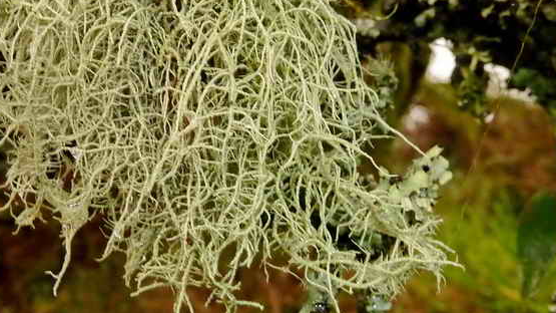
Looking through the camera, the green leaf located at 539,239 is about 6.5 inches away.
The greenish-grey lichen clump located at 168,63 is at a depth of 5.0 inches.
